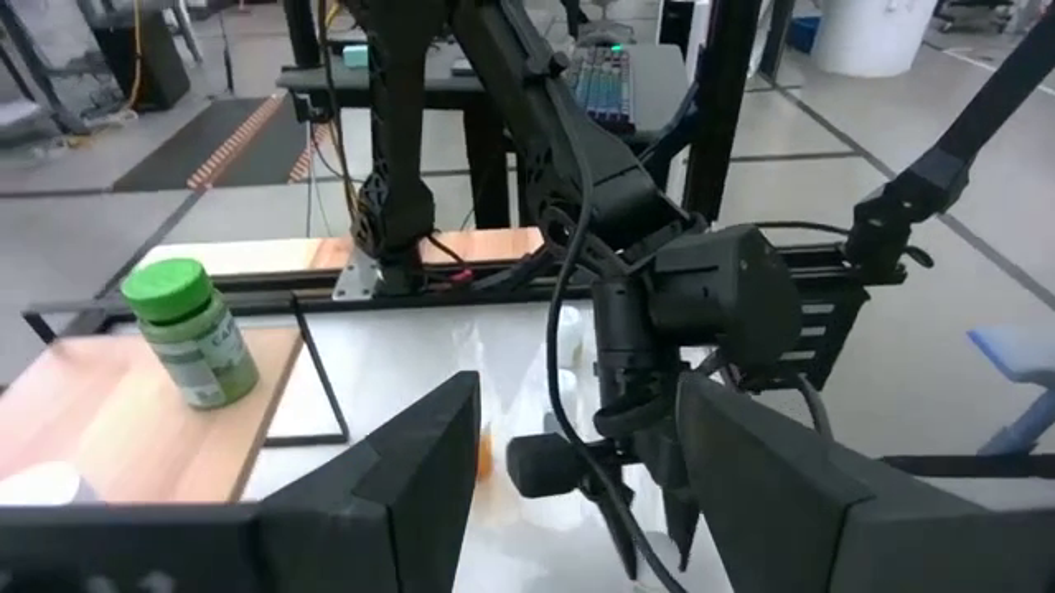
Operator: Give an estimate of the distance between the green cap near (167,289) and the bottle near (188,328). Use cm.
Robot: Roughly 2.8 centimeters
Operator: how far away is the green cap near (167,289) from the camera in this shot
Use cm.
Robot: Roughly 31.0 centimeters
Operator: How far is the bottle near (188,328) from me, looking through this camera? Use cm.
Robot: Roughly 32.3 centimeters
